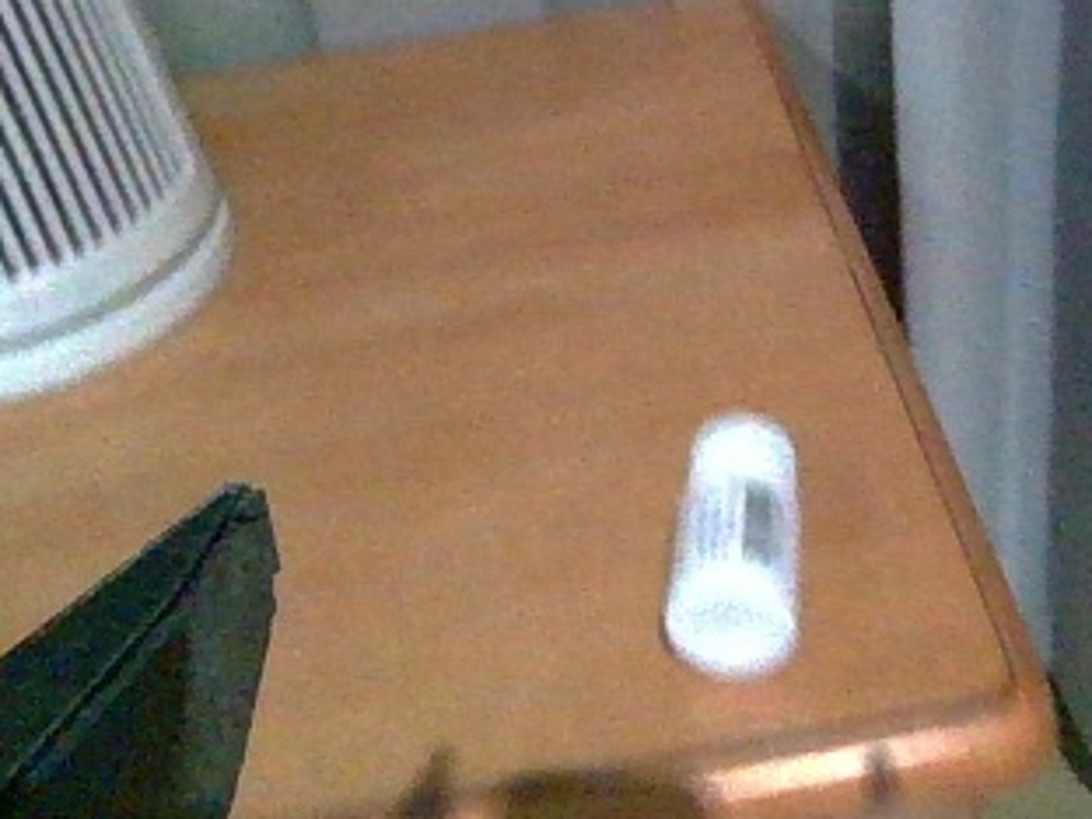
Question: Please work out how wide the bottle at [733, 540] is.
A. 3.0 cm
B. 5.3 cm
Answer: A

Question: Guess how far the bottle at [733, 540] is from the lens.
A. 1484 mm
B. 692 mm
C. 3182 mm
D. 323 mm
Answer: D

